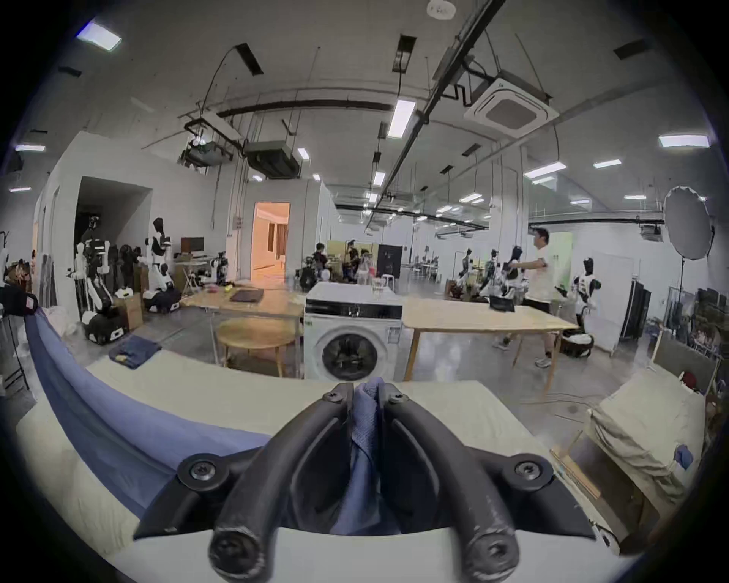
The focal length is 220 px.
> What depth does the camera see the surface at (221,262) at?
3.16 metres
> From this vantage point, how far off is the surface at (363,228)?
7.96 metres
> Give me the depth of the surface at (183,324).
2.32 metres
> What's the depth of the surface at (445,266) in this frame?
7.17 metres
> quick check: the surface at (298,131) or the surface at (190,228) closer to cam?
The surface at (190,228)
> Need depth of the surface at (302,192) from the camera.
5.59 metres
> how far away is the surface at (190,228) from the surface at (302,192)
3.25 metres
